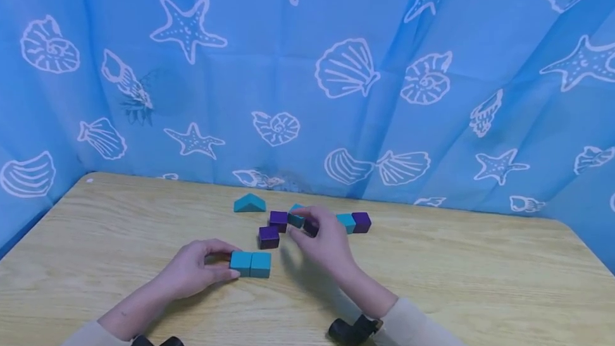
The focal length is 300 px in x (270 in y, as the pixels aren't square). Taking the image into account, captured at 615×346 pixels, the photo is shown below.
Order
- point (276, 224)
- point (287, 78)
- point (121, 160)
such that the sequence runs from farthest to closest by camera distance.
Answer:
point (121, 160)
point (276, 224)
point (287, 78)

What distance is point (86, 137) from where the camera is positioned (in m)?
0.550

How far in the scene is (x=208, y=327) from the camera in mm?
395

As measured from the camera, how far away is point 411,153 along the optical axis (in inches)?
20.93

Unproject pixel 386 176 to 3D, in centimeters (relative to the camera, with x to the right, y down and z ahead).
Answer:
(14.8, 0.8, 57.6)

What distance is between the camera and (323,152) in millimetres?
545

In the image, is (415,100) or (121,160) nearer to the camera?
(415,100)

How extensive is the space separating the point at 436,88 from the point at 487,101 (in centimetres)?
7.3

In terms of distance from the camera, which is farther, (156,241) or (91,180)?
(91,180)

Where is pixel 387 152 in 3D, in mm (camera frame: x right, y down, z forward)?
(143, -41, 543)

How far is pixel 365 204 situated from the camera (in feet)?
2.067

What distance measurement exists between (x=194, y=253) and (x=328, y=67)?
1.136ft

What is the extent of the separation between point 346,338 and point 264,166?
342 mm

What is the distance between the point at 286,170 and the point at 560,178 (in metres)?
0.511

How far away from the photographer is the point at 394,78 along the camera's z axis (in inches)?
16.65

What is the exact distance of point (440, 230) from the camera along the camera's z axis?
59.2 cm

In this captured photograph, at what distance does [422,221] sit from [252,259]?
1.120ft

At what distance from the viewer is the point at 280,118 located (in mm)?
504

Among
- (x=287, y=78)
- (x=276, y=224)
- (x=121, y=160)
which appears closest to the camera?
(x=287, y=78)

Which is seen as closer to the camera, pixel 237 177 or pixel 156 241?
pixel 156 241

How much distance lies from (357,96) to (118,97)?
39.0 centimetres

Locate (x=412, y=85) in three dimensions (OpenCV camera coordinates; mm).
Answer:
(158, -148, 460)

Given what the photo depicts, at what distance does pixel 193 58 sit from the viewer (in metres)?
0.411
